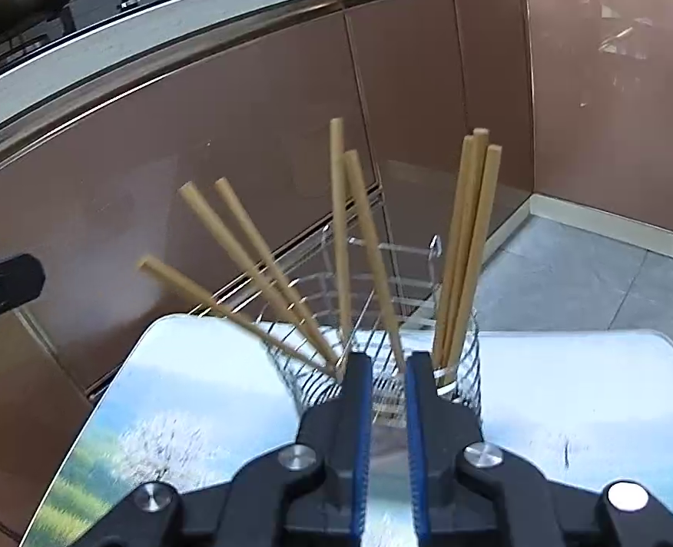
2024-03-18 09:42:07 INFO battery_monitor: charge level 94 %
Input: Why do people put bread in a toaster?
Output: They do it to make the bread warm, brown and crisp.
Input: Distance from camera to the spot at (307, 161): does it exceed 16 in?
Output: yes
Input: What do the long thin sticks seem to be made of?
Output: They seem to be made of wood or bamboo.
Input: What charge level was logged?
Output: The logged charge level was 94 %.
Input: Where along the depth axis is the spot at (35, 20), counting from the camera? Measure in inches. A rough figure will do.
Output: about 20 in
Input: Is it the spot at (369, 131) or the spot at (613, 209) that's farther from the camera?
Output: the spot at (613, 209)
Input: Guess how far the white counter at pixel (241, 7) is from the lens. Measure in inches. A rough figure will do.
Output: about 19 in
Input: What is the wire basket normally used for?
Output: Holding utensils or small items
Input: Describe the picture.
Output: A two-fingered black gripper points at a wire basket holding several thin wooden sticks on a small table with a landscape print, with brown panels and a grey tiled floor behind.
